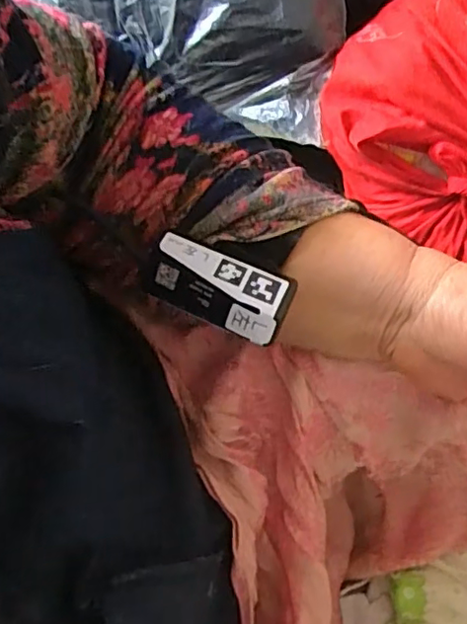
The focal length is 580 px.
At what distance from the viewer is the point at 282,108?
474mm

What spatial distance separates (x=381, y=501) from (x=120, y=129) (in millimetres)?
313

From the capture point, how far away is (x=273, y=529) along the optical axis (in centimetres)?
38.1

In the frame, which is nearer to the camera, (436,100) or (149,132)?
(149,132)

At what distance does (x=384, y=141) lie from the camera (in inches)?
16.89

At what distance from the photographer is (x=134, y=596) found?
10.44 inches

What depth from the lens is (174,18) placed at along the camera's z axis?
459mm

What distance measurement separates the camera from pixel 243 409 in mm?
346

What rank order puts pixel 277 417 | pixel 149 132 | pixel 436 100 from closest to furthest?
pixel 149 132, pixel 277 417, pixel 436 100

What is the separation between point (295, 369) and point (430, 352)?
0.083 m

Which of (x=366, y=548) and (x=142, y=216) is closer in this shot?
(x=142, y=216)

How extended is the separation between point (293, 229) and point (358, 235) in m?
0.035

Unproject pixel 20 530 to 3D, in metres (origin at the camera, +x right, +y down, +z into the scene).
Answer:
(-0.071, 0.074, 0.226)

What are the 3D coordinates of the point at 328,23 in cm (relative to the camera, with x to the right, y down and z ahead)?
(7.7, -23.1, 44.1)

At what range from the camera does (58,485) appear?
0.235 m

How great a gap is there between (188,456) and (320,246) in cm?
14.2

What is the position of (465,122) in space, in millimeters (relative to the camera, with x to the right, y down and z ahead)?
(178, -145, 413)

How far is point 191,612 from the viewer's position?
28.7 centimetres

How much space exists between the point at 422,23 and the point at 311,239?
0.815 ft

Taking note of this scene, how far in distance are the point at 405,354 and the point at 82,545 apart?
6.69 inches

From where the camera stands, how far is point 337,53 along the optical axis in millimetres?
447

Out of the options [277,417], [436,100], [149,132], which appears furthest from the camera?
[436,100]
